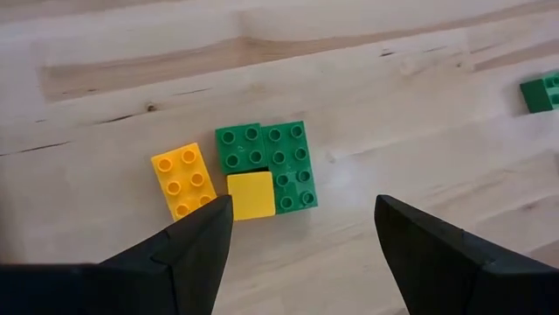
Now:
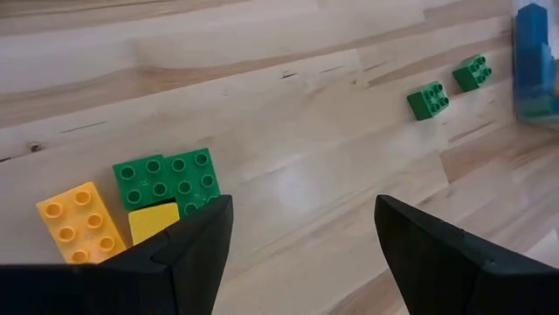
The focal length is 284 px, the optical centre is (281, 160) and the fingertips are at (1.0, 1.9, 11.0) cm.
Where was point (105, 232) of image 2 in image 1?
[204, 191]
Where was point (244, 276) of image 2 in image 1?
[323, 255]
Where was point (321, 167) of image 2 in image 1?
[413, 154]
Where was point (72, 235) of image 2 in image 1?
[178, 190]
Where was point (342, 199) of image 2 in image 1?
[432, 191]
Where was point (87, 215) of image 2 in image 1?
[192, 173]
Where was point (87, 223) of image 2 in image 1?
[190, 180]
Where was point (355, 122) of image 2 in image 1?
[456, 110]
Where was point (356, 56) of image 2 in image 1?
[463, 36]
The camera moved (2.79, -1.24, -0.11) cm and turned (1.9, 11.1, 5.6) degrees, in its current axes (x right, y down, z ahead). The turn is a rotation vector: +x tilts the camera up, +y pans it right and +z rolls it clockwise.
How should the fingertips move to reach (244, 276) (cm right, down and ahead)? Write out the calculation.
Match in image 1: (323, 255)
Lens distortion: small
Corrected for the turn = (323, 255) rotated by (-1.9, -11.1, -5.6) degrees = (277, 262)
Parallax in x = 277 − 244 = 33 px
Pixels from centre = 277 − 281 = -4 px
Depth = (focal length × move right − pixels from centre × move ahead) ÷ parallax = (284 × 2.79 − (-4) × (-0.11)) ÷ 33 = (792.36 − 0.44) ÷ 33 = 791.92 ÷ 33 = 24.0 cm
Right of the camera = (x − centre x) × depth ÷ focal length = (244 − 281) × 24.0 ÷ 284 = -3.1 cm
Down from the camera = (y − centre y) × depth ÷ focal length = (276 − 160) × 24.0 ÷ 284 = 9.8 cm
Offset = (right, down, depth) − fingertips = (-3.1, 9.8, 24.0) − (1.0, 1.9, 11.0) = (-4.1, 7.9, 13.0) cm
Between the fingers? no
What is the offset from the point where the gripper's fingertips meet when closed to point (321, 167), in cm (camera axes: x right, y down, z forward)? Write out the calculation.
Match in image 1: (413, 154)
Lens distortion: small
Corrected for the turn = (413, 154) rotated by (-1.9, -11.1, -5.6) degrees = (350, 154)
Parallax in x = 350 − 321 = 29 px
Pixels from centre = 350 − 281 = 69 px
Depth = (focal length × move right − pixels from centre × move ahead) ÷ parallax = (284 × 2.79 − 69 × (-0.11)) ÷ 29 = (792.36 − (-7.59)) ÷ 29 = 799.95 ÷ 29 = 27.6 cm
Right of the camera = (x − centre x) × depth ÷ focal length = (321 − 281) × 27.6 ÷ 284 = 3.9 cm
Down from the camera = (y − centre y) × depth ÷ focal length = (167 − 160) × 27.6 ÷ 284 = 0.7 cm
Offset = (right, down, depth) − fingertips = (3.9, 0.7, 27.6) − (1.0, 1.9, 11.0) = (2.9, -1.2, 16.6) cm
Between the fingers? no
